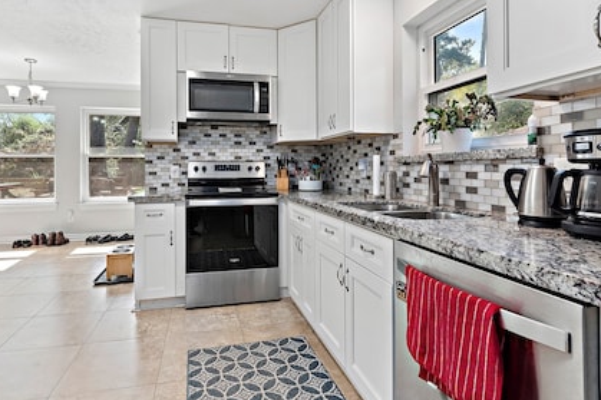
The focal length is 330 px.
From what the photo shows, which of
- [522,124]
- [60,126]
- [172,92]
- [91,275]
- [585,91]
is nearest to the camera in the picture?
[585,91]

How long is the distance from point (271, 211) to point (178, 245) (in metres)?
0.79

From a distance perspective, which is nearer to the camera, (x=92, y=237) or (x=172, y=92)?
(x=172, y=92)

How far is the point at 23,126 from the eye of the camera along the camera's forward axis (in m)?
4.44

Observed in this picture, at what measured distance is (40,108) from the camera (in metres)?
4.41

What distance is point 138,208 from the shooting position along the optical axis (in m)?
2.46

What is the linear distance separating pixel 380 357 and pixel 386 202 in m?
0.97

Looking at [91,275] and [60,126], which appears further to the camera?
[60,126]

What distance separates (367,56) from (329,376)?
1.95 metres

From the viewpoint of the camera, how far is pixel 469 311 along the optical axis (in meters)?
0.95

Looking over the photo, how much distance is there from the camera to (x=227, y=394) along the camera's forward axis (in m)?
1.69

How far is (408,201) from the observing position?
2.23m

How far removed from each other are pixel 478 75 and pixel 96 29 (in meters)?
3.14

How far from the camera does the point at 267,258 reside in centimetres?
279

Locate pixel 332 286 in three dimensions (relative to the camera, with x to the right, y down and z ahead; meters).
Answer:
(0.16, 0.46, 1.92)

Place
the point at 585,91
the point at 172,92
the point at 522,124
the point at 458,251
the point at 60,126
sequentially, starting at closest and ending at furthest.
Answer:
the point at 458,251 < the point at 585,91 < the point at 522,124 < the point at 172,92 < the point at 60,126

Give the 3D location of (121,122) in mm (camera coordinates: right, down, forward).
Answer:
(-2843, -1235, 4814)

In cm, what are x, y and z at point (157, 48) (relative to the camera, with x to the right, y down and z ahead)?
(-122, -129, 255)

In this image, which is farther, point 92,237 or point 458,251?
point 92,237

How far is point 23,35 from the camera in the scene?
2.79 metres

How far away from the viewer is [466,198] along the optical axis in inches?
71.8

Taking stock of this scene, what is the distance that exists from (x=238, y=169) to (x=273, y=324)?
1.40 m

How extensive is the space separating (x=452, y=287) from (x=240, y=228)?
1.89 m
